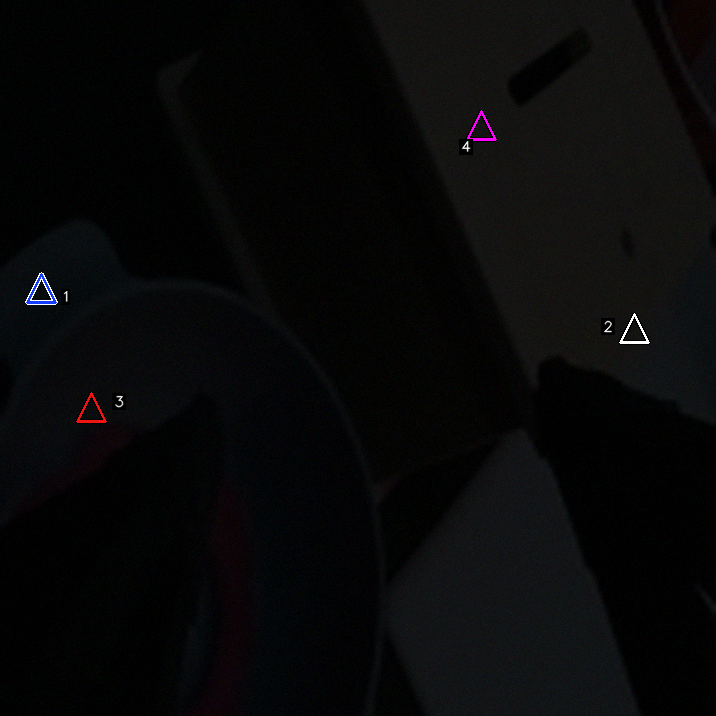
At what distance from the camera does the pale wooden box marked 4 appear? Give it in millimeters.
Around 257mm
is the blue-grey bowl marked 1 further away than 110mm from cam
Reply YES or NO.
YES
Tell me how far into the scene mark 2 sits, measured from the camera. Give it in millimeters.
Around 285mm
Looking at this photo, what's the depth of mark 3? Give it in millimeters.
Around 252mm
